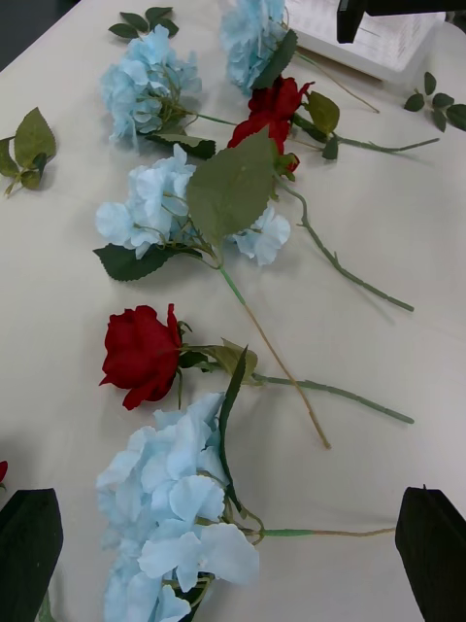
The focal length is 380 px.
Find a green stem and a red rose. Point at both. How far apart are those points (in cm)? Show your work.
Green stem: at (334, 259), depth ~ 46.4 cm
Red rose: at (138, 351), depth ~ 30.0 cm
Gap across the image ~ 22.0 cm
Depth gap = 46.4 - 30.0 = 16.4 cm
Distance = sqrt(gap across the image**2 + depth gap**2) = sqrt(22.0**2 + 16.4**2) = 27.4 cm
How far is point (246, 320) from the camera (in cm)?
40.1
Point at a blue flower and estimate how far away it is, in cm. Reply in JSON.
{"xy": [264, 240], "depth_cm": 39.2}
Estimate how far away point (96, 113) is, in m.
0.495
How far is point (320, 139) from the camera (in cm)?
56.2
